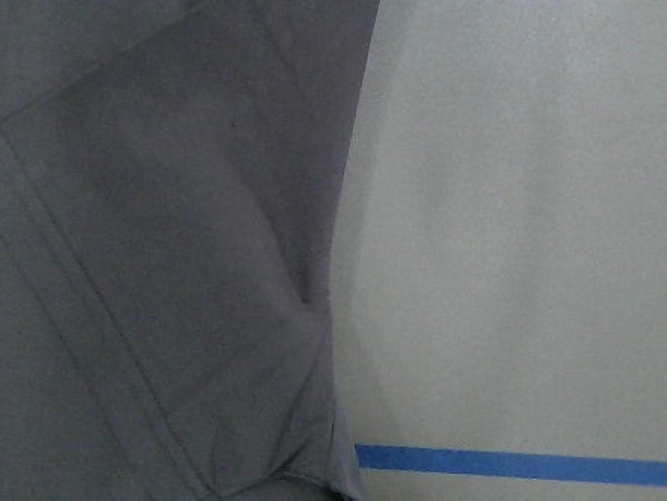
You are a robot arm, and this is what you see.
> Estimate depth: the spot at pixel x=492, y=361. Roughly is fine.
Roughly 28 centimeters.
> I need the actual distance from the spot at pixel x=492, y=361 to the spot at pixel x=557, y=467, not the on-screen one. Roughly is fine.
Roughly 5 centimeters.
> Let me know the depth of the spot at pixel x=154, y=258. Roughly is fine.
Roughly 28 centimeters.
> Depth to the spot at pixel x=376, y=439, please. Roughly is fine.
Roughly 28 centimeters.
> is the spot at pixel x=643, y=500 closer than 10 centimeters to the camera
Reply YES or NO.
NO.
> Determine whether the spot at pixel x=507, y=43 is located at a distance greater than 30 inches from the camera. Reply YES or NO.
NO.
